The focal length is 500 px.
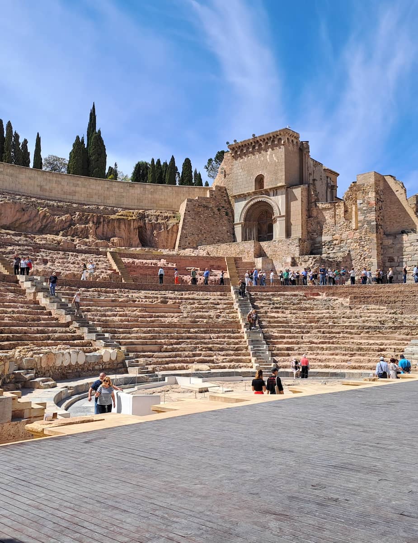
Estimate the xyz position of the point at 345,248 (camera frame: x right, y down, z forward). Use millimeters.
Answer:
(8182, -1391, 30172)

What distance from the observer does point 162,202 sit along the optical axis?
3634 centimetres

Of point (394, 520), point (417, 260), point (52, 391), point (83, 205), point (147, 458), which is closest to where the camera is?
point (394, 520)

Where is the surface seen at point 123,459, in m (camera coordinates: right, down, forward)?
(-0.80, 1.74, 4.69)

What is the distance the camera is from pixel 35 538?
9.88 feet

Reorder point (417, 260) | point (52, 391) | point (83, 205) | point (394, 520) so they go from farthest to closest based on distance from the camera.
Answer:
1. point (83, 205)
2. point (417, 260)
3. point (52, 391)
4. point (394, 520)

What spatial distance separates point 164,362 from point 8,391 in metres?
5.65

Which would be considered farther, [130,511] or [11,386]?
[11,386]

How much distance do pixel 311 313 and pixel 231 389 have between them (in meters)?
8.22

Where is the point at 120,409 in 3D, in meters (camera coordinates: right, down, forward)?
(-1.57, 2.46, 8.98)

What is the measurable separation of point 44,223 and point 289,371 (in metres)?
22.1

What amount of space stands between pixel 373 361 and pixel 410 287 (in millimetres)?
5970

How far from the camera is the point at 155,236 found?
3522 cm

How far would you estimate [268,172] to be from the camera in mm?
34469

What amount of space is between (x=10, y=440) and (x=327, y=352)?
1220 centimetres

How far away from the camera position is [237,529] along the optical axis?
3129 millimetres

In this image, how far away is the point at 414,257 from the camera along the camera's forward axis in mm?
27906

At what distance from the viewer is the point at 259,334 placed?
58.5 ft

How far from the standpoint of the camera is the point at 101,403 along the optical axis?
8.77m

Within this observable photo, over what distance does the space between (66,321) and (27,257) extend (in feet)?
27.1

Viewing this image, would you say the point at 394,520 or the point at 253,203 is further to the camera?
the point at 253,203

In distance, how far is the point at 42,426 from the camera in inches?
257

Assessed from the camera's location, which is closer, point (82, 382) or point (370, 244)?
point (82, 382)
